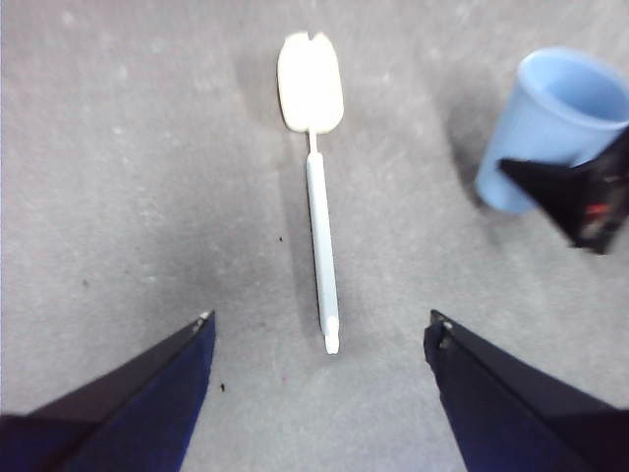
How far forward of the tool tip is the cup brush at (314, 187), along the tool axis (inches)?
Answer:
around 9.6 inches
